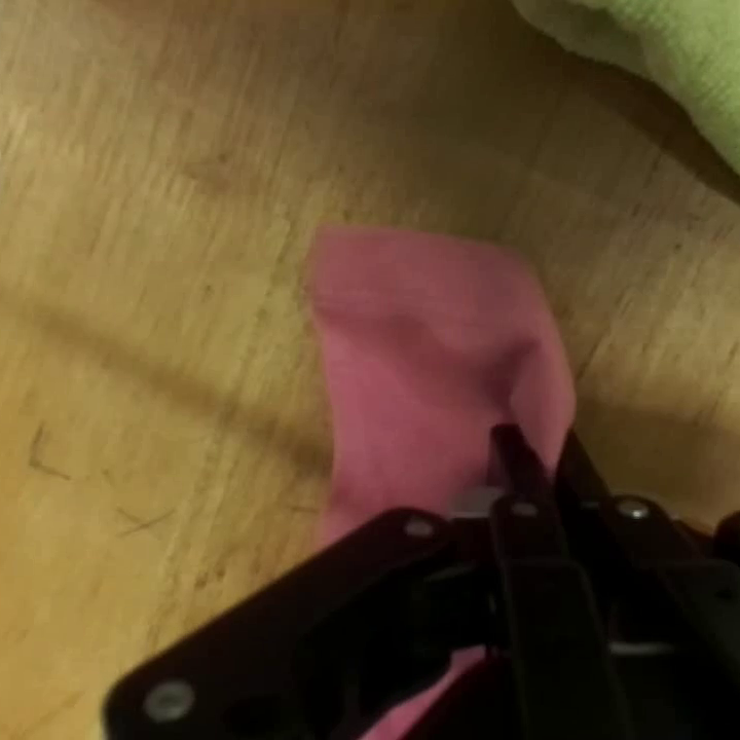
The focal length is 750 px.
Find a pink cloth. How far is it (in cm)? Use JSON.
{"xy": [420, 361], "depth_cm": 16.8}
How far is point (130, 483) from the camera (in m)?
0.18
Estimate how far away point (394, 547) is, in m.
0.12
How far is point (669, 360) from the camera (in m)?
0.17
